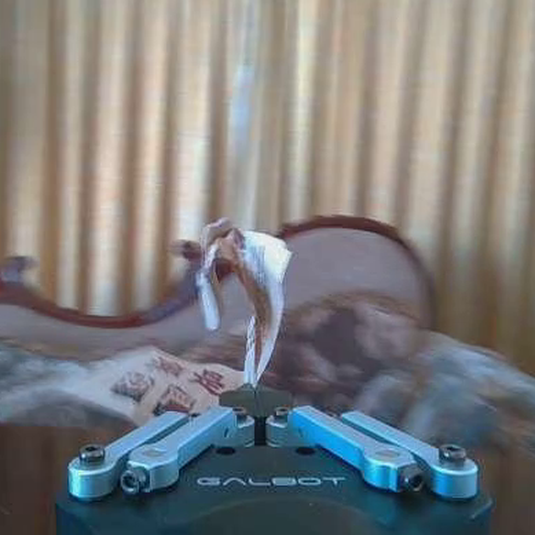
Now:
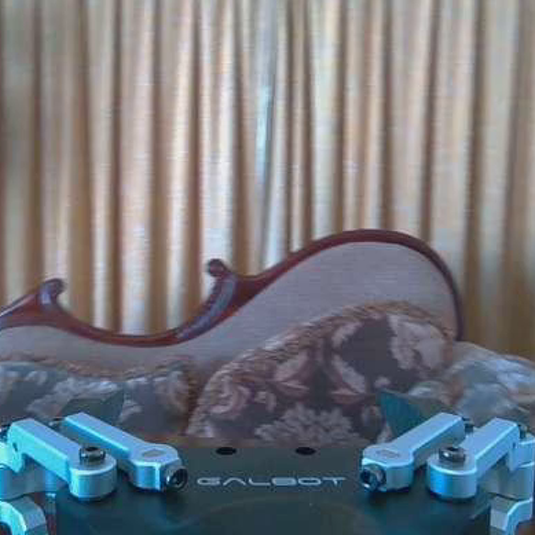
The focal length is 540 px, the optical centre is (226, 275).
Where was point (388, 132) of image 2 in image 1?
[367, 117]
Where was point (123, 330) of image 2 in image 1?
[90, 310]
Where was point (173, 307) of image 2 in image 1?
[143, 288]
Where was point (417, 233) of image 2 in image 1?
[393, 221]
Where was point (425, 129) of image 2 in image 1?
[404, 116]
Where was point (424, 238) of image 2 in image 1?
[399, 226]
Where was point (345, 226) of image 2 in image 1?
[320, 210]
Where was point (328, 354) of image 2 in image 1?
[297, 341]
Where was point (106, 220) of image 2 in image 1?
[76, 196]
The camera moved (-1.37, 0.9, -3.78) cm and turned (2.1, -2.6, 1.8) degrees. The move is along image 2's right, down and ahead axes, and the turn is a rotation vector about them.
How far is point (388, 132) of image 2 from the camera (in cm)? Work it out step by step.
Match in image 1: (367, 117)
Lens distortion: small
Without the rotation = (367, 117) rotated by (-2.1, 2.6, -1.8) degrees = (387, 132)
Parallax in x = 387 - 388 = -1 px, too small to triangulate
Estimated depth ~ 230.1 cm
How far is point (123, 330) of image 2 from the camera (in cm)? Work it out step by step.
Match in image 1: (90, 310)
Lens distortion: small
Without the rotation = (90, 310) rotated by (-2.1, 2.6, -1.8) degrees = (117, 333)
Parallax in x = 117 - 123 = -6 px, too small to triangulate
Estimated depth ~ 237.4 cm
